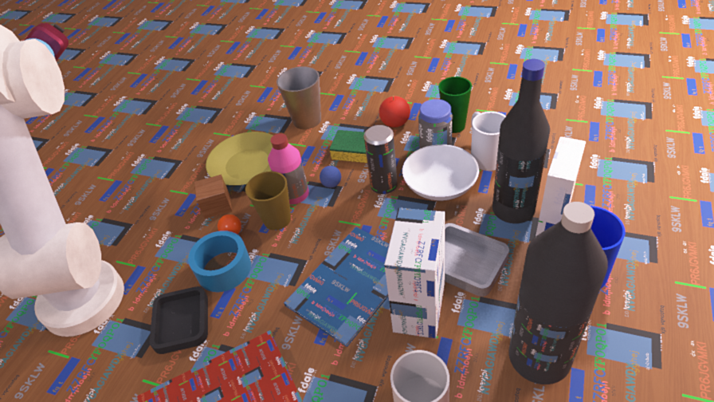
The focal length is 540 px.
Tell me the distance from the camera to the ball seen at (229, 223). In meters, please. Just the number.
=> 0.987
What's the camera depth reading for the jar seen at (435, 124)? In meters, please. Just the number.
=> 1.038
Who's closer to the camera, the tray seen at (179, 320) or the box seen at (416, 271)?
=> box
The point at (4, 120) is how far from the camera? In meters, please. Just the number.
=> 0.751
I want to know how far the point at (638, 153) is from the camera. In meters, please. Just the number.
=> 1.045
